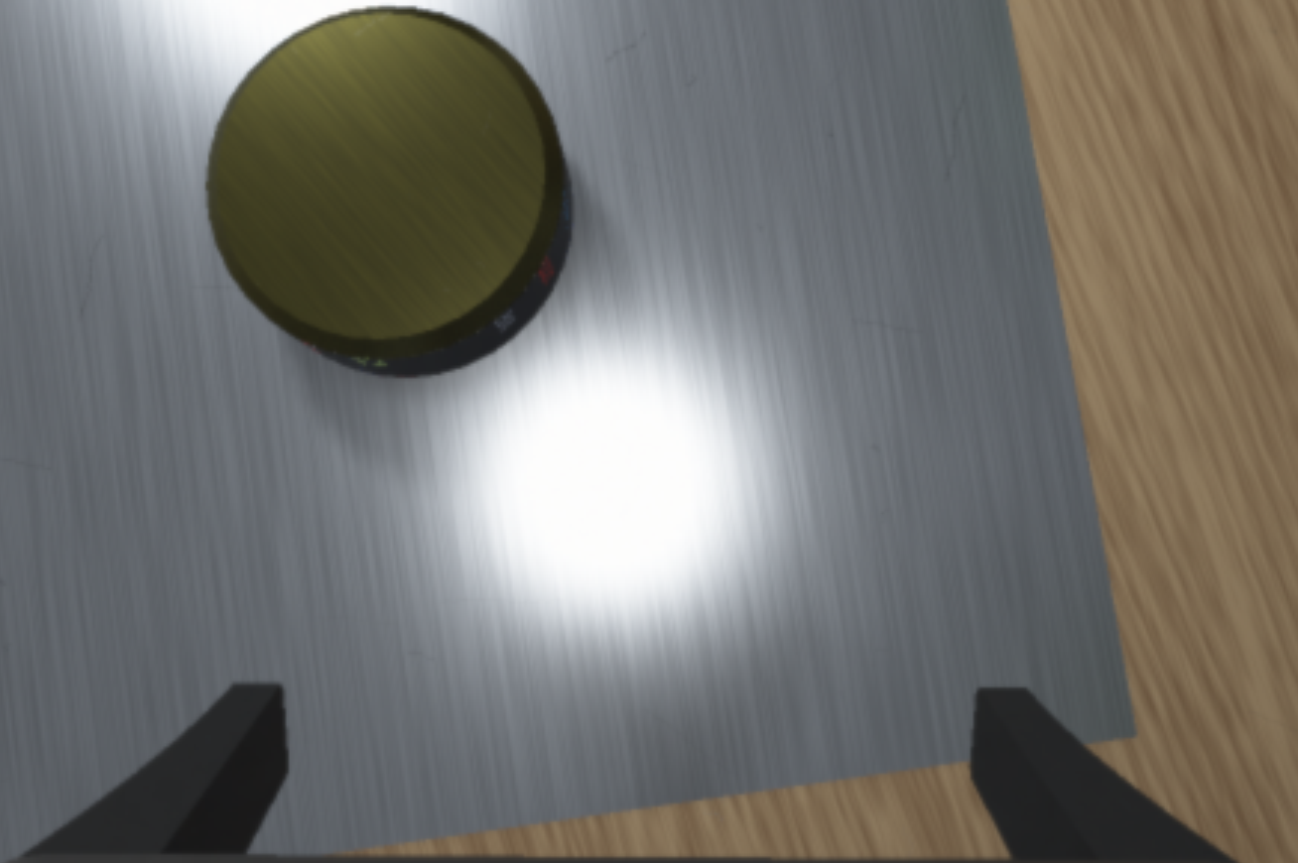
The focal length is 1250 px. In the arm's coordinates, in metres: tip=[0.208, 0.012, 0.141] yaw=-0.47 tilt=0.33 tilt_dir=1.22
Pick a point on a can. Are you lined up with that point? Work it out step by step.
Can: at (391, 191)
Where the gripper would land: (655, 648)
Gap right in the image ≈ -0.061 m
Gap up in the image ≈ 0.106 m
Image right, in the arm's axes = (cos(yaw), sin(yaw)) = (cos(-0.47), sin(-0.47)) = (0.892, -0.453)
Image up, in the arm's axes = (-sin(yaw), cos(yaw)) = (0.453, 0.892)
Move = gap right × image right + gap up × image up = -0.061 × (0.892, -0.453) + 0.106 × (0.453, 0.892) = (-0.006, 0.122) m
Goal = tip + move = (0.208, 0.012) + (-0.006, 0.122) = (0.202, 0.134) m
Distance to move = √((-0.006)² + 0.122²) = 0.122 m
Lined up (within 0.02 m)? 0.122 ≥ 0.02, so no
